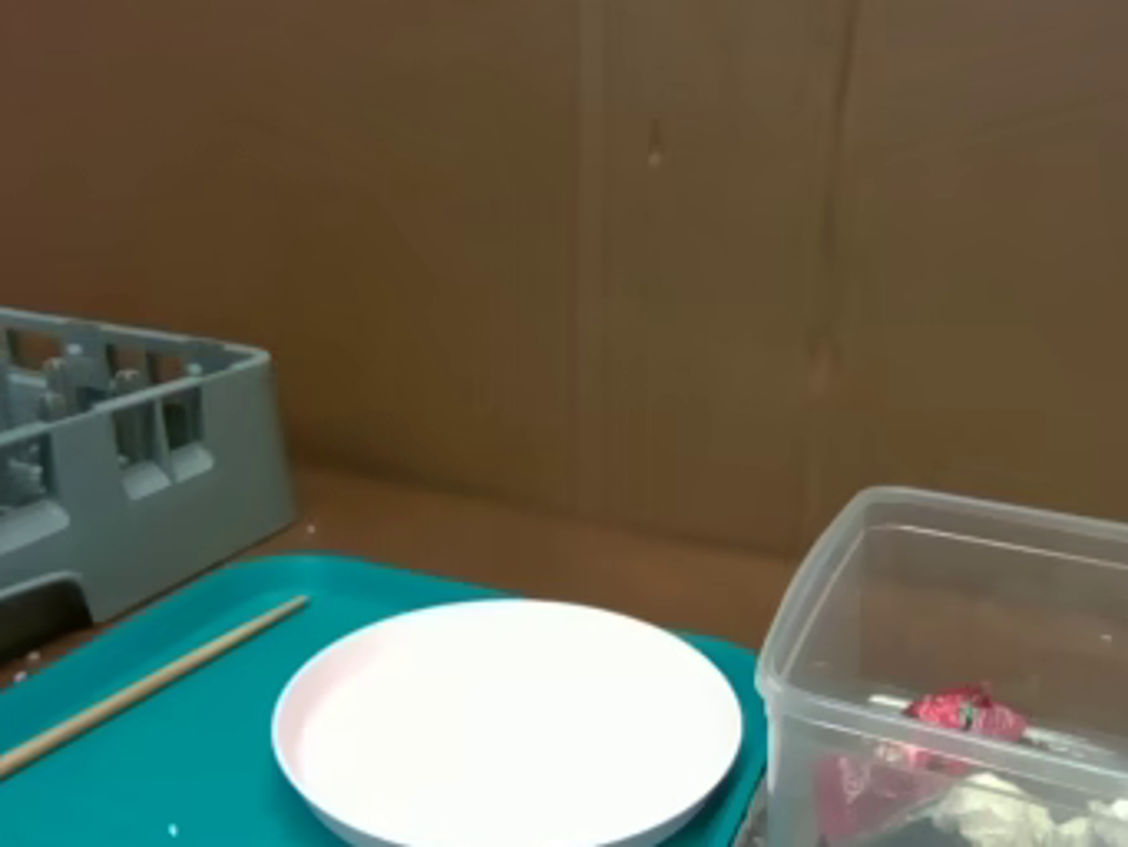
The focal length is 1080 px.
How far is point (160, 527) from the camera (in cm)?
55.6
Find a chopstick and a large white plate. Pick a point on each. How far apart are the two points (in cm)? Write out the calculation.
Chopstick: at (31, 749), depth ≈ 42.0 cm
Large white plate: at (511, 729), depth ≈ 44.8 cm
Difference in the image plane ≈ 18.5 cm
Depth difference = 44.8 − 42.0 = 2.8 cm
Straight-line distance = √(difference in the image plane² + depth difference²) = √(18.5² + 2.8²) = 18.7 cm
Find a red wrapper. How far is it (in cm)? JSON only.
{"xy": [868, 792], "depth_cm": 31.1}
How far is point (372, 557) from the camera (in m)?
0.615
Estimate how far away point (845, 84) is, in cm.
53.6
